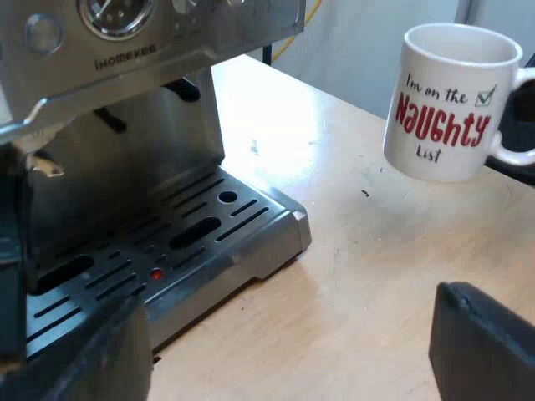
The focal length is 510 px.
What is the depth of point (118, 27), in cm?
27.0
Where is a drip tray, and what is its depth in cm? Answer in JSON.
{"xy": [205, 236], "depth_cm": 45.5}
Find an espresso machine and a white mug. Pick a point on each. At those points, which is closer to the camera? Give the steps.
Espresso machine: at (123, 208), depth ≈ 47.6 cm
White mug: at (460, 71), depth ≈ 33.1 cm
Compare the depths: 33.1 < 47.6
Closer to the camera: white mug
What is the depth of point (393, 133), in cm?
39.3
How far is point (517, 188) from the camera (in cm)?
62.8
